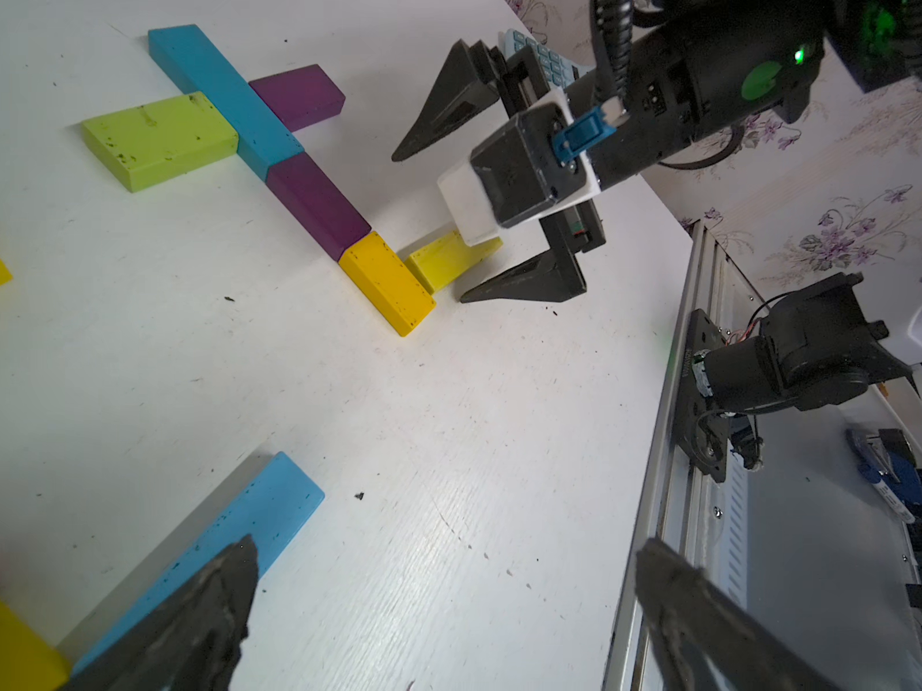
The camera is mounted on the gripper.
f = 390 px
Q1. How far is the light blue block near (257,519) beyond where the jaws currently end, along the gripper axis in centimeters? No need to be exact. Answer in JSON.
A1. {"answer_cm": 5}

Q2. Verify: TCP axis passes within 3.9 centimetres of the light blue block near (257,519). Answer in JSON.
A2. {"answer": false}

